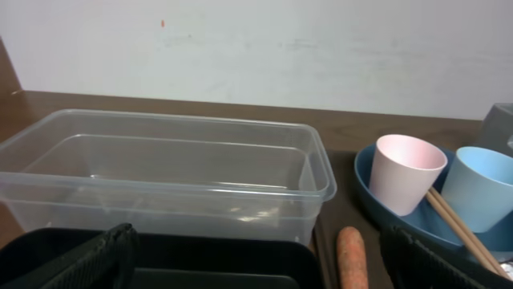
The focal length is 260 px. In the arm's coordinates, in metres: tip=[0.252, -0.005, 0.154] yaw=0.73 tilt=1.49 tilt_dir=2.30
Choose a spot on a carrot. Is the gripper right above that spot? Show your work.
Carrot: pixel (351, 261)
Where the gripper would land: below the image
Gap right in the image ≈ 0.100 m
Gap up in the image ≈ 0.089 m
Image right, in the arm's axes = (cos(yaw), sin(yaw)) = (cos(0.73), sin(0.73)) = (0.745, 0.667)
Image up, in the arm's axes = (-sin(yaw), cos(yaw)) = (-0.667, 0.745)
Move = gap right × image right + gap up × image up = 0.100 × (0.745, 0.667) + 0.089 × (-0.667, 0.745) = (0.015, 0.133) m
Target = tip + move = (0.252, -0.005) + (0.015, 0.133) = (0.267, 0.128) m
Length of the move = √(0.015² + 0.133²) = 0.134 m
Lined up (within 0.02 m)? 0.134 ≥ 0.02, so no
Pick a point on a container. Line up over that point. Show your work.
Container: pixel (191, 176)
Where the gripper would land: below the image
Gap right in the image ≈ -0.082 m
Gap up in the image ≈ 0.224 m
Image right, in the arm's axes = (cos(yaw), sin(yaw)) = (cos(0.73), sin(0.73)) = (0.745, 0.667)
Image up, in the arm's axes = (-sin(yaw), cos(yaw)) = (-0.667, 0.745)
Move = gap right × image right + gap up × image up = -0.082 × (0.745, 0.667) + 0.224 × (-0.667, 0.745) = (-0.210, 0.112) m
Target = tip + move = (0.252, -0.005) + (-0.210, 0.112) = (0.042, 0.107) m
Length of the move = √((-0.210)² + 0.112²) = 0.238 m
Lined up already (within 0.02 m)? 0.238 ≥ 0.02, so no
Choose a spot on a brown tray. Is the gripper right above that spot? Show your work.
Brown tray: pixel (342, 213)
Where the gripper would land: below the image
Gap right in the image ≈ 0.119 m
Gap up in the image ≈ 0.174 m
Image right, in the arm's axes = (cos(yaw), sin(yaw)) = (cos(0.73), sin(0.73)) = (0.745, 0.667)
Image up, in the arm's axes = (-sin(yaw), cos(yaw)) = (-0.667, 0.745)
Move = gap right × image right + gap up × image up = 0.119 × (0.745, 0.667) + 0.174 × (-0.667, 0.745) = (-0.027, 0.209) m
Target = tip + move = (0.252, -0.005) + (-0.027, 0.209) = (0.225, 0.204) m
Length of the move = √((-0.027)² + 0.209²) = 0.211 m
Lined up (within 0.02 m)? 0.211 ≥ 0.02, so no
